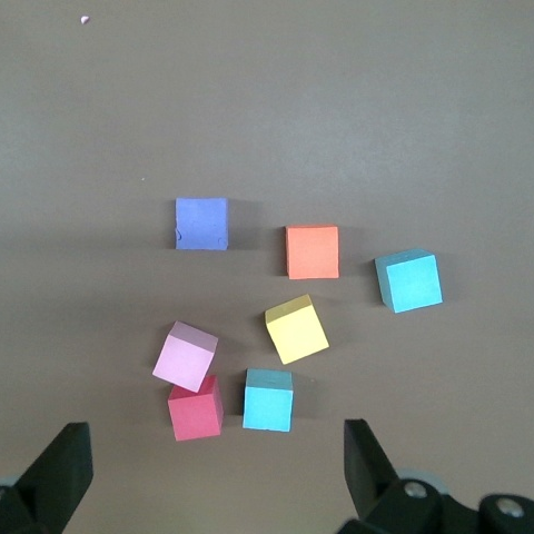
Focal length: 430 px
Input: If I draw an arrow from the gripper to the pink block at (196, 412), does it point left or right?
Output: left
Input: If the pink block at (196, 412) and the orange block at (313, 244) swapped places, which way would the pink block at (196, 412) have to move across the image, left or right?
Output: right
Input: To get farther from the orange block at (313, 244), which way should the gripper slide sideways in the camera's view, right or left?
Output: left
